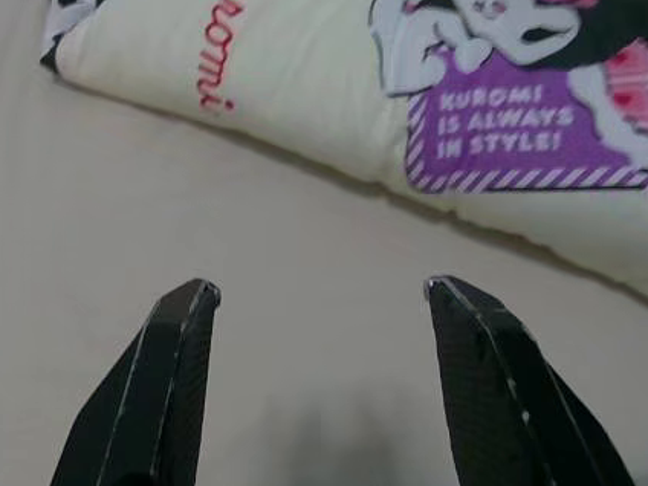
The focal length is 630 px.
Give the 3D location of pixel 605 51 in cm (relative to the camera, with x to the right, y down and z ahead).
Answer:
(16.1, -11.0, 36.2)

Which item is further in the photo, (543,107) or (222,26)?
(222,26)

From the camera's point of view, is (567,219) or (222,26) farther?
(222,26)

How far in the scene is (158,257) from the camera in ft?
1.398

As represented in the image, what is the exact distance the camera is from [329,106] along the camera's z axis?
1.297ft

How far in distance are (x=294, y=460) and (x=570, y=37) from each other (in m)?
0.293

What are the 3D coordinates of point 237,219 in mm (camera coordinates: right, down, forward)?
(-60, -16, 436)

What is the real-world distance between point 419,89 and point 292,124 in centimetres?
8.8

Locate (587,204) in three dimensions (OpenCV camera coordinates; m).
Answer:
(0.143, -0.022, 0.352)

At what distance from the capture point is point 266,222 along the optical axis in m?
0.434

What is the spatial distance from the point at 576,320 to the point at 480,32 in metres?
0.184

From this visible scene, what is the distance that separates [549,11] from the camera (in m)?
0.382

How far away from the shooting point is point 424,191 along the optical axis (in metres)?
0.393

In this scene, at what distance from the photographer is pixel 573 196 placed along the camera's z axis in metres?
0.352

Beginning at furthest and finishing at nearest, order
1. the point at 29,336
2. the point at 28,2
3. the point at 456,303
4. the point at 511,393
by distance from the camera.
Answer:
the point at 28,2, the point at 29,336, the point at 456,303, the point at 511,393

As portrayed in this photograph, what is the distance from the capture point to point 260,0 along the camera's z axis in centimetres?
42.0

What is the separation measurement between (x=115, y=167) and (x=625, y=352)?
364mm

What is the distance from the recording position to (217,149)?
46.5 cm

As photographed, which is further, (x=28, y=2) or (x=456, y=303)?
(x=28, y=2)

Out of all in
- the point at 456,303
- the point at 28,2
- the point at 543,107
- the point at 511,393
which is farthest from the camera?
the point at 28,2

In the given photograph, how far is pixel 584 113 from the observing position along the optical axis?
34.9 cm

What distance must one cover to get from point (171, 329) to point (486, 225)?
334 millimetres

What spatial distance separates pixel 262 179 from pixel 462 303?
0.361 m
